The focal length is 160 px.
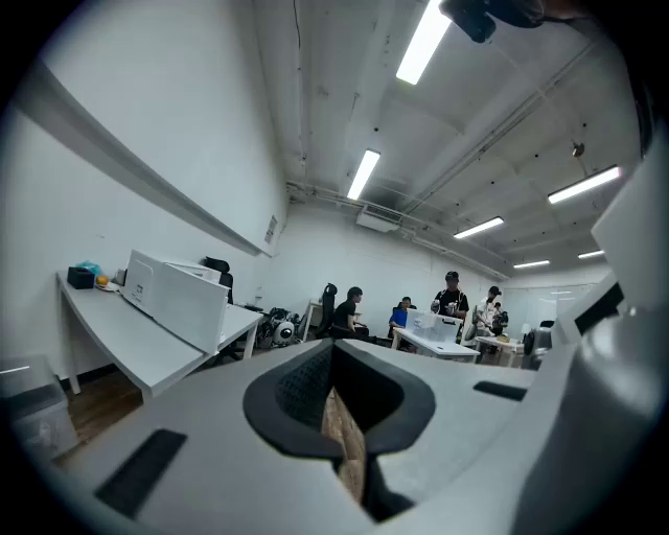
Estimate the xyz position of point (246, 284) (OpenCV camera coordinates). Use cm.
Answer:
(-169.1, 38.8, 279.5)

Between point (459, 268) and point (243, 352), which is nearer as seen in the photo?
point (243, 352)

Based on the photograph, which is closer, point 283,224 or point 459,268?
point 283,224

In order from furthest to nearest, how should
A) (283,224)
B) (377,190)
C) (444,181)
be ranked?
(283,224) → (377,190) → (444,181)

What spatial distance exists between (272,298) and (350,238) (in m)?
2.456

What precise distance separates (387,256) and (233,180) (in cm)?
377.5

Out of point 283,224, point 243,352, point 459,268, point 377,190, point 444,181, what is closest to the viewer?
point 243,352

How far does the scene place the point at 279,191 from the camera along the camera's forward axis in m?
2.931

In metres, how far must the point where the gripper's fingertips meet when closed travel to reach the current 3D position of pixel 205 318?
0.568

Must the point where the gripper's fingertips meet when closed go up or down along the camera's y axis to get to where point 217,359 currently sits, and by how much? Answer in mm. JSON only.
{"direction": "down", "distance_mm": 920}

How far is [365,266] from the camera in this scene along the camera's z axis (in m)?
4.013

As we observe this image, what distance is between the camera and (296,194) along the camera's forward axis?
3.582 meters

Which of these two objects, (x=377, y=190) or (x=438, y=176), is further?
(x=377, y=190)

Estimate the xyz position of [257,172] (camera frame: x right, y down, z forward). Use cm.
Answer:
(-106.6, -128.4, 189.7)

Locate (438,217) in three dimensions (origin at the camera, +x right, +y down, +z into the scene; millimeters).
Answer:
(2756, -1239, 3640)

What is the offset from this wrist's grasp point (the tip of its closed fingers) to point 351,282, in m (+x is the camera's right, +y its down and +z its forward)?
(0.432, 0.398, 3.792)

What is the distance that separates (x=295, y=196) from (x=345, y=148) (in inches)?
72.84

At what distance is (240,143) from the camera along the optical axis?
1.308m

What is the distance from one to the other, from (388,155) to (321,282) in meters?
3.004

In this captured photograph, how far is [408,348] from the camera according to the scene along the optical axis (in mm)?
2710

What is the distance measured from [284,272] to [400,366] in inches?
150.76

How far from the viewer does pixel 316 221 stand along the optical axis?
398.1 cm

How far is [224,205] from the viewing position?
57.45 inches

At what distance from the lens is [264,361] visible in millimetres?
72

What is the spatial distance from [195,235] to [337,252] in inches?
119.94

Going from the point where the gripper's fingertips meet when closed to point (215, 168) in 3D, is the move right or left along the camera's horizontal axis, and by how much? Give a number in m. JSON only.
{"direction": "left", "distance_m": 1.107}

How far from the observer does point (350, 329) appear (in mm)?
2001
